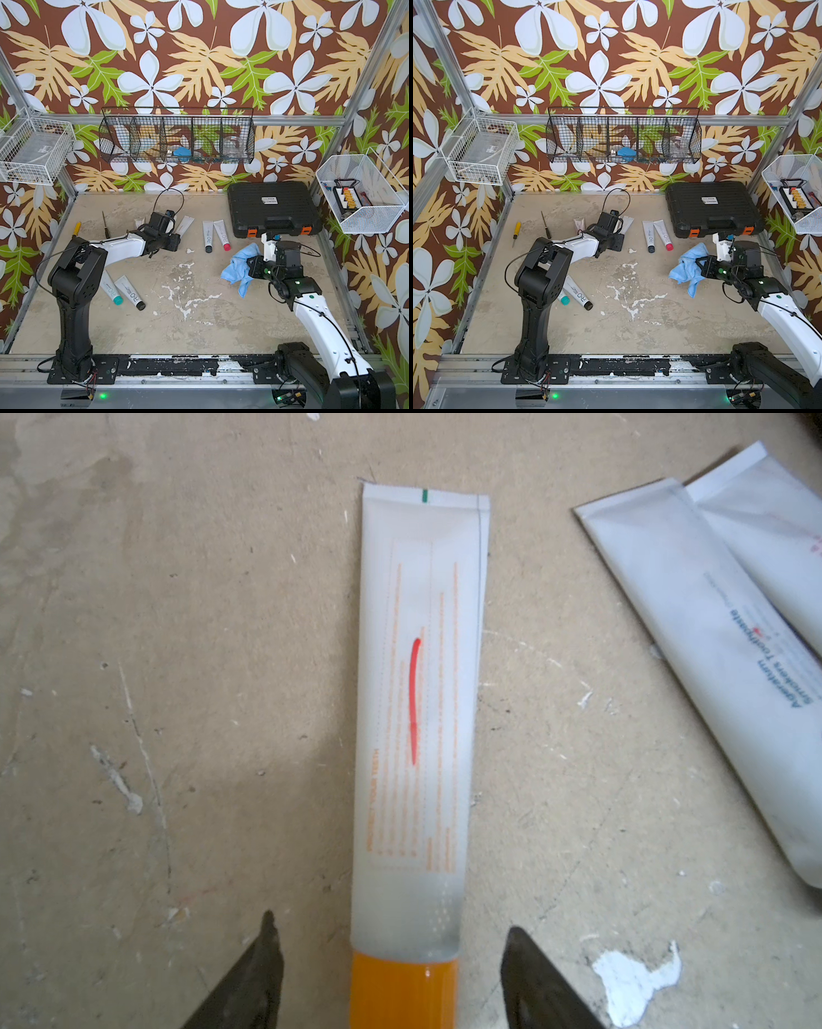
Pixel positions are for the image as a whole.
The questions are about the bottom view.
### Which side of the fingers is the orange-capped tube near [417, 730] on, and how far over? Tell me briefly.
About 5 mm right, I think.

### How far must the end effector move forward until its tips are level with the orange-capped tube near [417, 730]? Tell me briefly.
34 mm or so.

